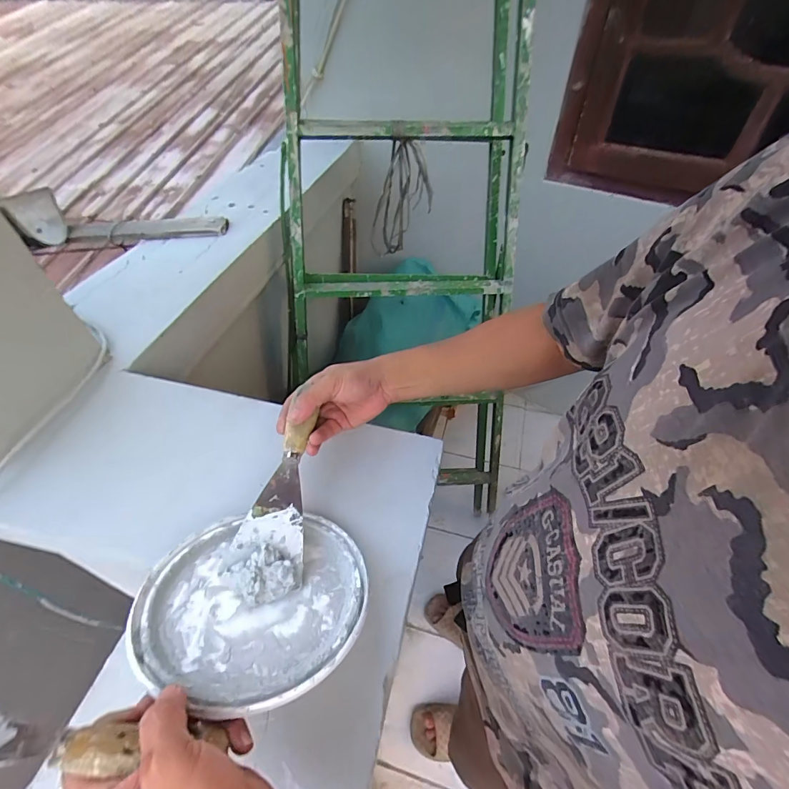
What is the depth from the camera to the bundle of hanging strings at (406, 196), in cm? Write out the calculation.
Edge pixels: (413, 139), (384, 255)
Real span across the line of sight ≈ 26.2 cm
Span in pixels = √((413 − 384)² + (255 − 139)²) = 120 px
Focal length ≈ 400 px
Distance = focal length × real span ÷ span in pixels = 400 × 26.2 ÷ 120 = 87.3 cm
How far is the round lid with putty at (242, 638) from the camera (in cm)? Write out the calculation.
Edge pixels: (128, 617), (366, 617)
Real span across the line of sight ≈ 19.4 cm
Span in pixels = 366 − 128 = 238 px
Distance = focal length × real span ÷ span in pixels = 400 × 19.4 ÷ 238 = 32.6 cm
